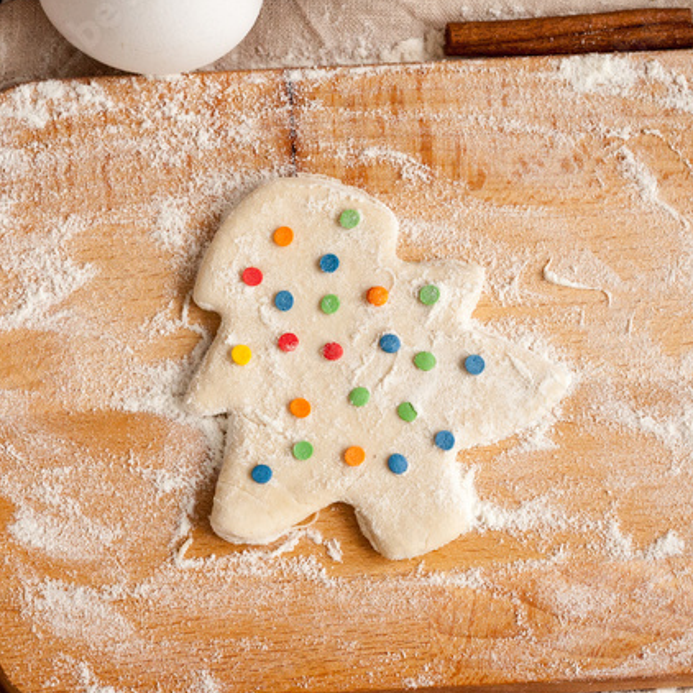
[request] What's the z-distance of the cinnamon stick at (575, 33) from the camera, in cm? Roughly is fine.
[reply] 41cm
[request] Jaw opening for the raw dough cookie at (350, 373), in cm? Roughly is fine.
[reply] 8cm
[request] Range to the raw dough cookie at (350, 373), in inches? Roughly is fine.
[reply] 16in
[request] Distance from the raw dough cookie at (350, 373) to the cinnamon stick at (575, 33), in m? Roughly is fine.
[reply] 0.11m
